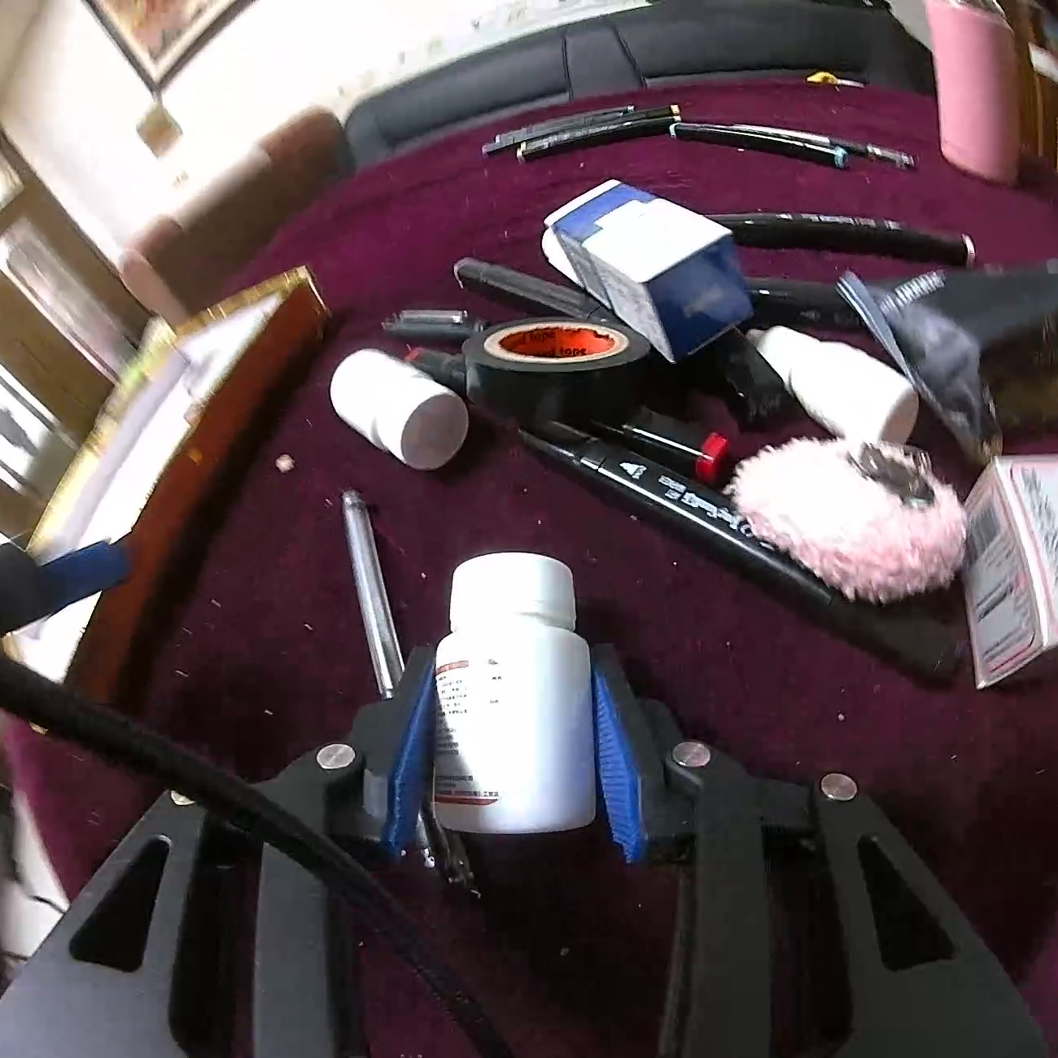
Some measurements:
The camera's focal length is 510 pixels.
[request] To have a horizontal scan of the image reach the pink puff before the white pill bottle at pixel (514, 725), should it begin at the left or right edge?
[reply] Right
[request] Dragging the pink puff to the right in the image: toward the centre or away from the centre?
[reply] Away from the centre
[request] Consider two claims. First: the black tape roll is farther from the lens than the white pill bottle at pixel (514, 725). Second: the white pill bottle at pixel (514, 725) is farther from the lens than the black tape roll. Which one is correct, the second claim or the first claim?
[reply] The first claim
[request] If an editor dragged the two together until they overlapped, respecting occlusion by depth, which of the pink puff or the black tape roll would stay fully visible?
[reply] The pink puff
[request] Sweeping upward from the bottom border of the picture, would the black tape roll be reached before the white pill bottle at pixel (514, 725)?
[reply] No
